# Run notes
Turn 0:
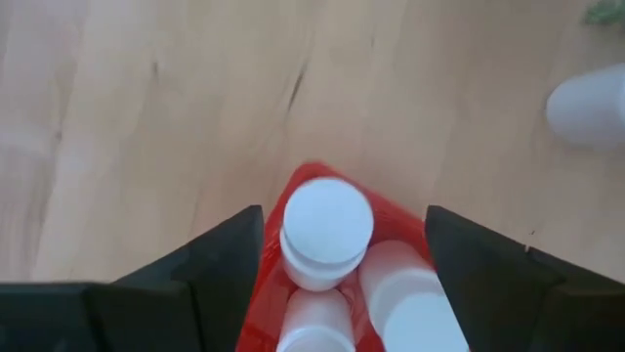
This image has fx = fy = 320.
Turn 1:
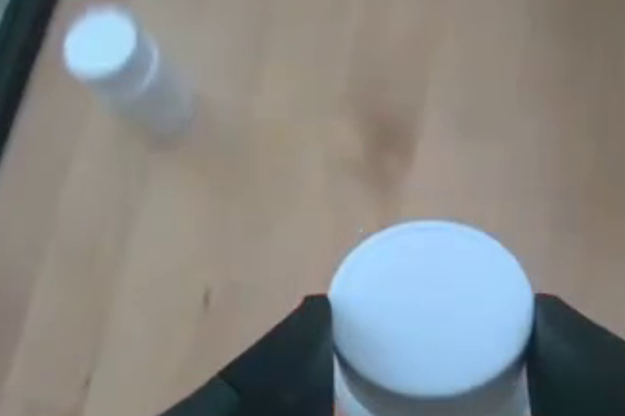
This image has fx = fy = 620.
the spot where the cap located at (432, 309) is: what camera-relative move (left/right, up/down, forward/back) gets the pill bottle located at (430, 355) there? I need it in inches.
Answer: 0.0 inches right, 0.3 inches up, 0.2 inches forward
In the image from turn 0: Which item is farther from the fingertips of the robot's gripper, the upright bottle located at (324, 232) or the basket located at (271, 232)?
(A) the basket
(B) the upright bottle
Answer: A
